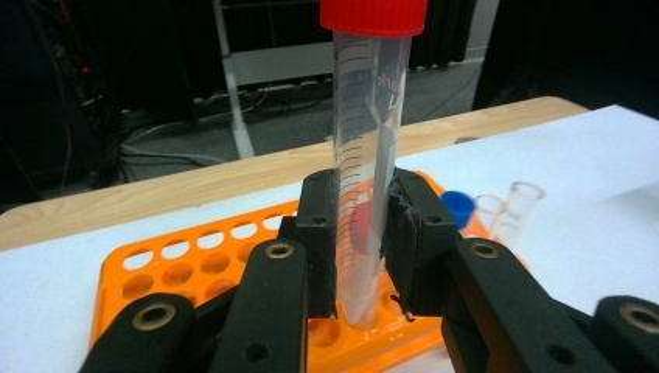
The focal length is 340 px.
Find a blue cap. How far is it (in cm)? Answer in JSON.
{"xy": [459, 205], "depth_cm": 15.2}
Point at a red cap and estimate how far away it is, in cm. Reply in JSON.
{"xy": [373, 16], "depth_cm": 5.8}
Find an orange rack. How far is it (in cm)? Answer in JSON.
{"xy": [195, 263], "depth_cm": 21.0}
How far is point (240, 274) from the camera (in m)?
0.203
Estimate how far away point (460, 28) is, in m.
2.296
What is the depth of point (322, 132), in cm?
171.2
